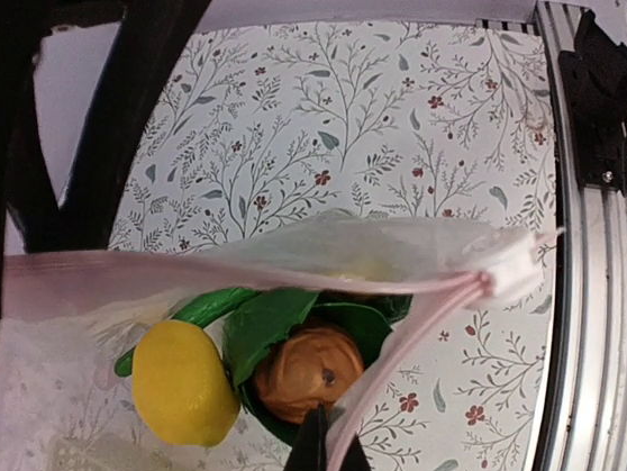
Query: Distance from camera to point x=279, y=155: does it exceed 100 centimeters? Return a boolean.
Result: false
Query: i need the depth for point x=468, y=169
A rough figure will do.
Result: 38 centimeters
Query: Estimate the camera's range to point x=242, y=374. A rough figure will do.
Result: 17 centimeters
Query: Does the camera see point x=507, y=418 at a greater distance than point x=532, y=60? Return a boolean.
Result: false
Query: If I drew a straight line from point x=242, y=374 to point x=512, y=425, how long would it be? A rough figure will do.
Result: 26 centimeters
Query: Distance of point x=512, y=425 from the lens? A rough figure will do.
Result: 29 centimeters
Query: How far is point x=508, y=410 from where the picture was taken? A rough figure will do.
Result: 29 centimeters
